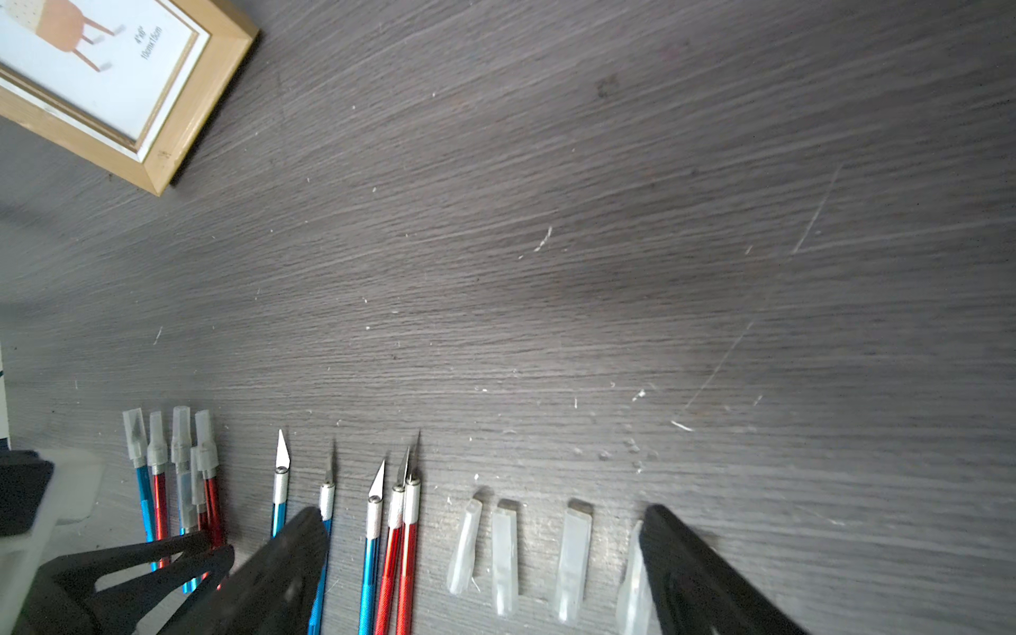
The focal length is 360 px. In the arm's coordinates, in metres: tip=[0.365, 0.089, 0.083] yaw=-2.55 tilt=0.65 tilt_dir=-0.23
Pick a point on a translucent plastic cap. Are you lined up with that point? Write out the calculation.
Translucent plastic cap: pixel (463, 559)
Where the gripper would land if lowered straight down: (566, 442)
Error right in the picture ≈ -0.049 m
Error up in the picture ≈ -0.061 m
Picture right, in the arm's axes = (cos(yaw), sin(yaw)) = (cos(-2.55), sin(-2.55)) = (-0.830, -0.558)
Picture up, in the arm's axes = (-sin(yaw), cos(yaw)) = (0.558, -0.830)
Move = error right × picture right + error up × picture up = -0.049 × (-0.830, -0.558) + (-0.061) × (0.558, -0.830) = (0.007, 0.078) m
New position = tip + move = (0.365, 0.089) + (0.007, 0.078) = (0.372, 0.167) m
Length of the move = √(0.007² + 0.078²) = 0.078 m
Lined up (within 0.02 m)? 0.078 ≥ 0.02, so no
